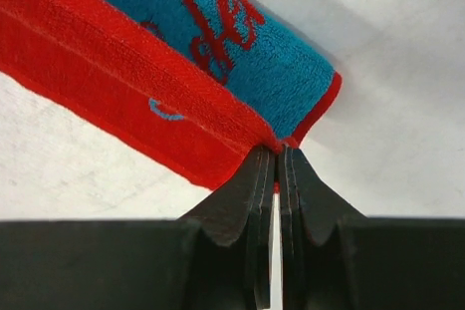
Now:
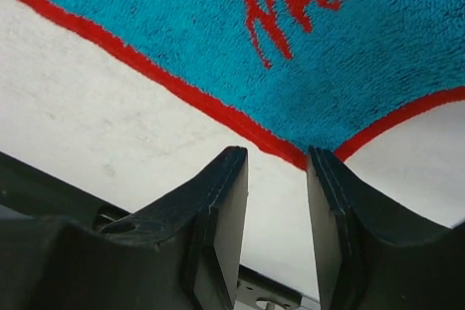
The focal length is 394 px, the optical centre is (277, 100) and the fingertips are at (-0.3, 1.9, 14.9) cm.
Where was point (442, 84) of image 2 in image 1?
[297, 117]
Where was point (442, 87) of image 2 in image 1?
[298, 119]
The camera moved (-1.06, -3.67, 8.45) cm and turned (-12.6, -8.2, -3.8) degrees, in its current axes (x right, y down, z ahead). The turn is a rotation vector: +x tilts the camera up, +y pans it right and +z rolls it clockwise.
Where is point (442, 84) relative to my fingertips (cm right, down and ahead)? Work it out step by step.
Match in image 1: (297, 117)
Lens distortion: small
With the camera's turn undone = (297, 117) rotated by (12.6, 8.2, 3.8) degrees = (357, 32)
Disparity in x = 357 − 442 = -85 px
Pixels from centre = 357 − 277 = 80 px
Depth = (focal length × move right − pixels from centre × move ahead) ÷ disparity = (394 × (-1.06) − 80 × 8.45) ÷ (-85) = (-417.64 − 676) ÷ (-85) = -1093.64 ÷ (-85) = 12.9 cm
Right of the camera = (x − centre x) × depth ÷ focal length = (442 − 277) × 12.9 ÷ 394 = 5.4 cm
Down from the camera = (y − centre y) × depth ÷ focal length = (84 − 100) × 12.9 ÷ 394 = -0.5 cm
Offset = (right, down, depth) − fingertips = (5.4, -0.5, 12.9) − (-0.3, 1.9, 14.9) = (5.7, -2.4, -2.0) cm
Would closing now pinch that exact spot? no
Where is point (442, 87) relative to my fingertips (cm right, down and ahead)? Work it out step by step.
Match in image 1: (298, 119)
Lens distortion: small
With the camera's turn undone = (298, 119) rotated by (12.6, 8.2, 3.8) degrees = (358, 34)
Disparity in x = 358 − 442 = -84 px
Pixels from centre = 358 − 277 = 81 px
Depth = (focal length × move right − pixels from centre × move ahead) ÷ disparity = (394 × (-1.06) − 81 × 8.45) ÷ (-84) = (-417.64 − 684.45) ÷ (-84) = -1102.09 ÷ (-84) = 13.1 cm
Right of the camera = (x − centre x) × depth ÷ focal length = (442 − 277) × 13.1 ÷ 394 = 5.5 cm
Down from the camera = (y − centre y) × depth ÷ focal length = (87 − 100) × 13.1 ÷ 394 = -0.4 cm
Offset = (right, down, depth) − fingertips = (5.5, -0.4, 13.1) − (-0.3, 1.9, 14.9) = (5.8, -2.3, -1.8) cm
Would closing now pinch that exact spot? no
